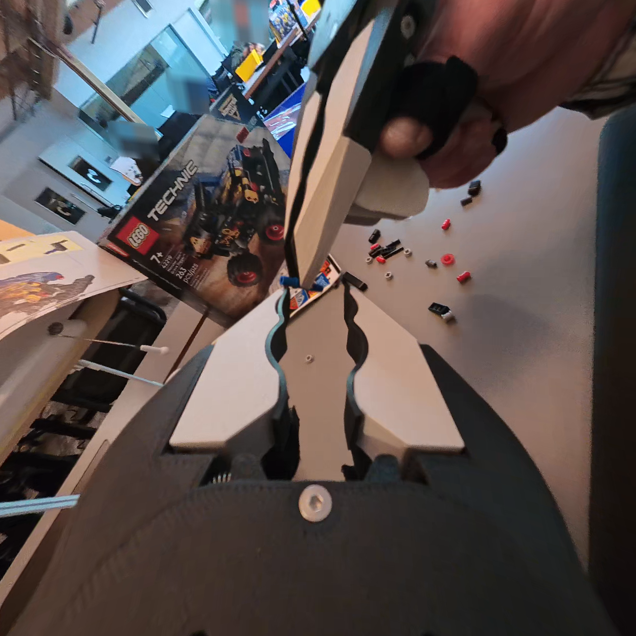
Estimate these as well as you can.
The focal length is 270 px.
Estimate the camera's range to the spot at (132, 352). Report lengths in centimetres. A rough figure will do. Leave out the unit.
127

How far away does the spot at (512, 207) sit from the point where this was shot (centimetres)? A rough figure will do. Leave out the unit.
23

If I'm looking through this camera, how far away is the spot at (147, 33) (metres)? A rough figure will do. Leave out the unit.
4.96

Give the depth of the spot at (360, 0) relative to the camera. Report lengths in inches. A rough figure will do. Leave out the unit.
4

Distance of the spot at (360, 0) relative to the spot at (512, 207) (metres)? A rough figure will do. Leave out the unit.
0.20

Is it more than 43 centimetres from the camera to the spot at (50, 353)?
no

